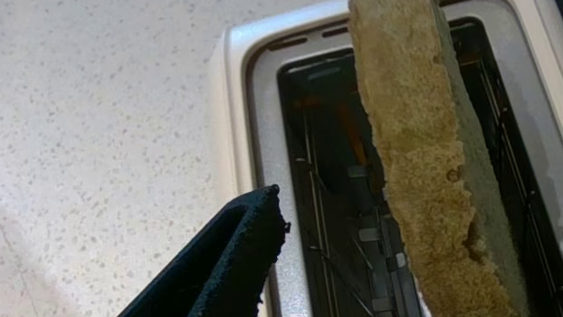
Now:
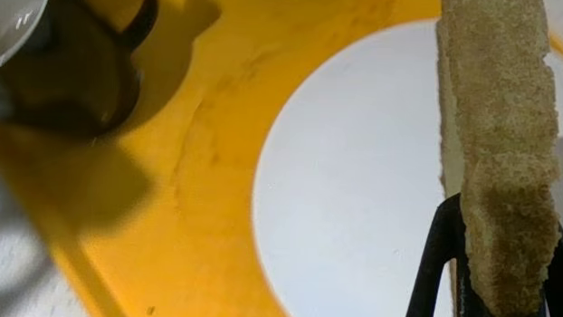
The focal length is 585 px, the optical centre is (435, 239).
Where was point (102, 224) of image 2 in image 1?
out of view
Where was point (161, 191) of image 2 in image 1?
out of view
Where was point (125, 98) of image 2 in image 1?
out of view
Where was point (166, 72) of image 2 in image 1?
out of view
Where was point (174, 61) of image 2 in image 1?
out of view
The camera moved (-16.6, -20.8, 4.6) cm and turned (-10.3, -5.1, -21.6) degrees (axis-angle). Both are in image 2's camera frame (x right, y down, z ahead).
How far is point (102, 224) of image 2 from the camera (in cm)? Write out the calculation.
Match in image 1: out of view, so can't triangulate
Depth by eye ≈ 34.2 cm
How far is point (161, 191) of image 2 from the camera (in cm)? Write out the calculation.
Match in image 1: out of view, so can't triangulate
Depth by eye ≈ 34.4 cm
